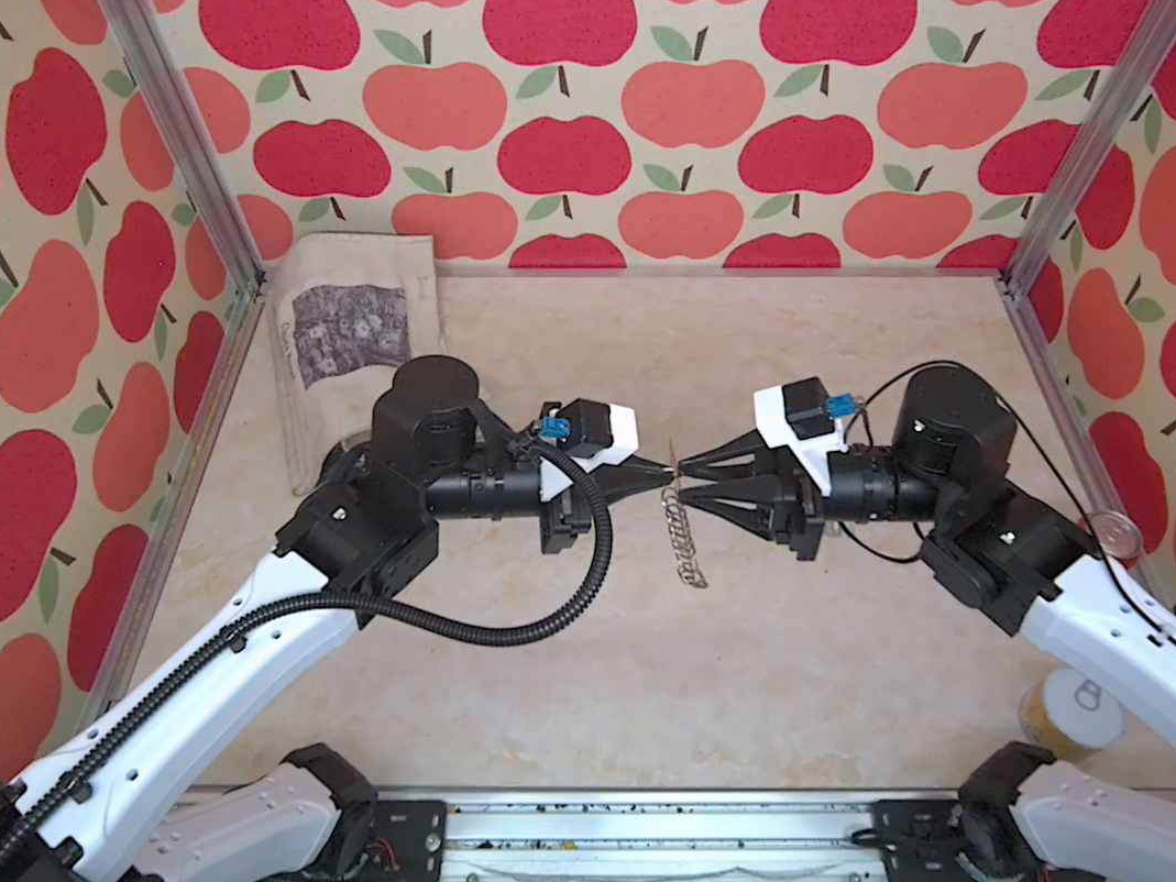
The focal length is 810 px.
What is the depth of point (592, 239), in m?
1.238
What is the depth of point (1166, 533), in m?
0.948
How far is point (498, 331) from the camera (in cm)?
117.8
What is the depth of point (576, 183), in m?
1.164
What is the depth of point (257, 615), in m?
0.475
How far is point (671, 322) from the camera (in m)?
1.187
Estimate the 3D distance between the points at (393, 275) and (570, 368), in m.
0.291
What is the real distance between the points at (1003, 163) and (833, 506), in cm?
76.4
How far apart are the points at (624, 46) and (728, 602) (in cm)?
68.4
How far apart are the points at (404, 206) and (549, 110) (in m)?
0.274
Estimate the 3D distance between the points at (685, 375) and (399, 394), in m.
0.652
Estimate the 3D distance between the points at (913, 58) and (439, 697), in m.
0.936
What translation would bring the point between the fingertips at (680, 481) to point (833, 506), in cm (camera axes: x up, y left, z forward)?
-1.2, -10.7, -3.7
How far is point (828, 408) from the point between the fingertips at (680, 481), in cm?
14.2
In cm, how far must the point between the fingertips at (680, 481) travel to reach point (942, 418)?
19.7
